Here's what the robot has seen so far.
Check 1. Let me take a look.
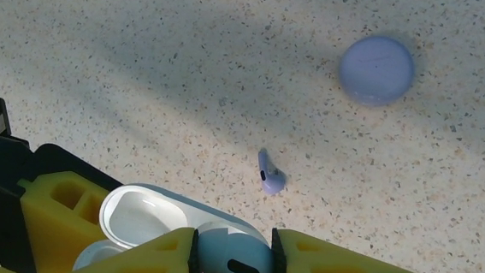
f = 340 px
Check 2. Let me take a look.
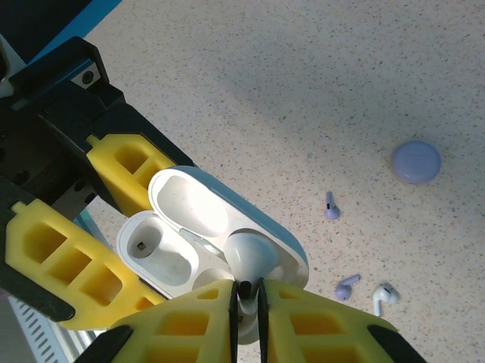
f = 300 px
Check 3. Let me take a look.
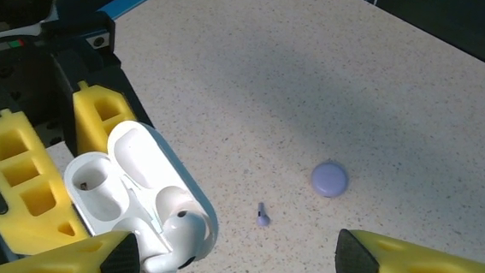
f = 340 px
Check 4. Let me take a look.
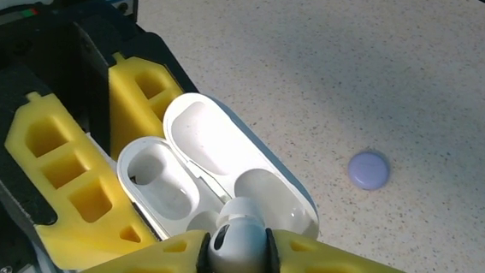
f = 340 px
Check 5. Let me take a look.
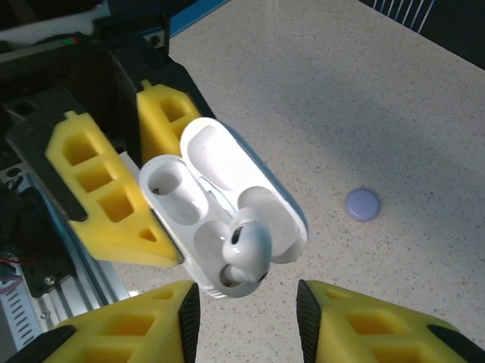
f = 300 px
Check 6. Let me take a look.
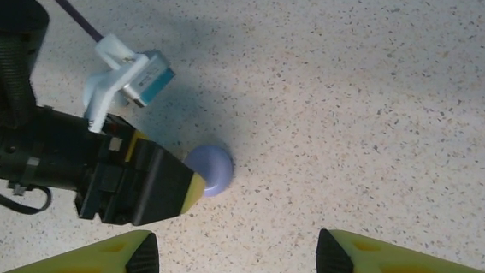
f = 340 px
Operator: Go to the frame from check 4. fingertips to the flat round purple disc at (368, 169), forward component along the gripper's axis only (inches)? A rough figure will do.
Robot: 11
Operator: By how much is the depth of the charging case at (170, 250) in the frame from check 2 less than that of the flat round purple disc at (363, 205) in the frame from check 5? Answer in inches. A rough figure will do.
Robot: 13
